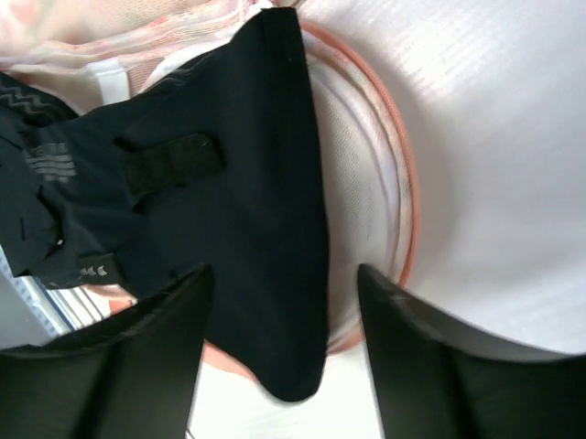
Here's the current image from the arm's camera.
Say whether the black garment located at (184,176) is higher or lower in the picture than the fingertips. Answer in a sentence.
The black garment located at (184,176) is higher in the picture.
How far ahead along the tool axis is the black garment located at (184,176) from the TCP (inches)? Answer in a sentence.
Counting only the direction the gripper points, the black garment located at (184,176) is ahead of the jaw tips by 1.4 inches.
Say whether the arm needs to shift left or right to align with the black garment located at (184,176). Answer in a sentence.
For alignment with the black garment located at (184,176), the direction of travel is left.
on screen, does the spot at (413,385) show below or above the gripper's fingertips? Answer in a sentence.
The spot at (413,385) appears below the gripper's fingertips in the camera image.
